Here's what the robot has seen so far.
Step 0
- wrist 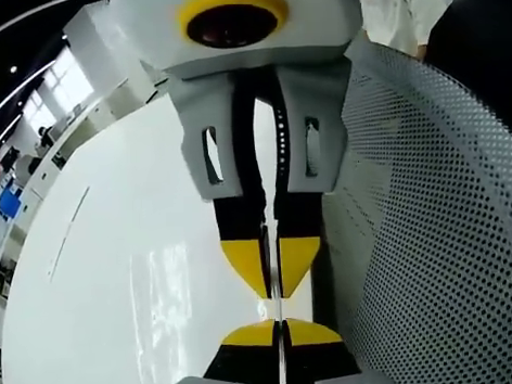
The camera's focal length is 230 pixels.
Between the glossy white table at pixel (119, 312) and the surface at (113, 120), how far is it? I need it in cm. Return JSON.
{"value_cm": 342.7}
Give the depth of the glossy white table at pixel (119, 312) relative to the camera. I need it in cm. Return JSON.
{"value_cm": 24.0}
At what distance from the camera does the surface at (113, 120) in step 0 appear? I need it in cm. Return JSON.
{"value_cm": 279.2}
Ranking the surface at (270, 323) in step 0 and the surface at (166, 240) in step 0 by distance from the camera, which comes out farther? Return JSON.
{"value": "surface at (166, 240) in step 0"}
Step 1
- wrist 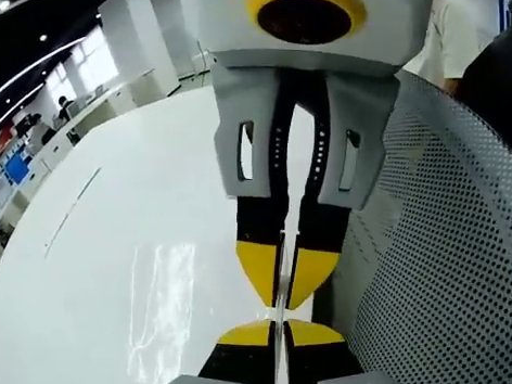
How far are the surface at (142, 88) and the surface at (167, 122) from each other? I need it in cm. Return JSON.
{"value_cm": 373.1}
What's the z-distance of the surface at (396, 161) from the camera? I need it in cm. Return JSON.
{"value_cm": 17.3}
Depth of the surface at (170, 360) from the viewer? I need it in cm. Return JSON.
{"value_cm": 17.0}
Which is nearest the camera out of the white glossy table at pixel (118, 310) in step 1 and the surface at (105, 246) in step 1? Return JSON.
{"value": "white glossy table at pixel (118, 310) in step 1"}
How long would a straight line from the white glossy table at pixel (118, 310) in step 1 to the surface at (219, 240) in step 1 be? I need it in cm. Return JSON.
{"value_cm": 16.5}
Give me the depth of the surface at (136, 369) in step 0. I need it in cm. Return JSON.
{"value_cm": 18.0}
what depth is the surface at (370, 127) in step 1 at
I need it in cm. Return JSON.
{"value_cm": 8.8}
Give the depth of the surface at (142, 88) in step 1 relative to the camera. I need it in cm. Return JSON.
{"value_cm": 345.0}
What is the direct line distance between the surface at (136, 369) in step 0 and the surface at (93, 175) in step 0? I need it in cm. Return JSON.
{"value_cm": 60.0}
